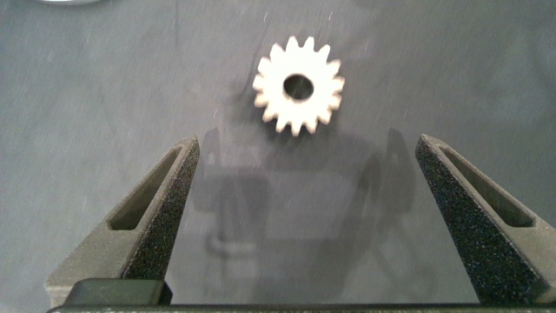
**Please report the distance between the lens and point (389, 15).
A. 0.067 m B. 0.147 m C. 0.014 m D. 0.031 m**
B. 0.147 m

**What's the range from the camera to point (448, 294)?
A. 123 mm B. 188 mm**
B. 188 mm

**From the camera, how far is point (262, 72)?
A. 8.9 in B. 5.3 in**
B. 5.3 in

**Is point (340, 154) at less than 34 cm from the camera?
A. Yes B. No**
A. Yes

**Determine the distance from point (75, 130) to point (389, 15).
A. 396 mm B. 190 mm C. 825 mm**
B. 190 mm

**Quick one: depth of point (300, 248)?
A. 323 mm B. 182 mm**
B. 182 mm

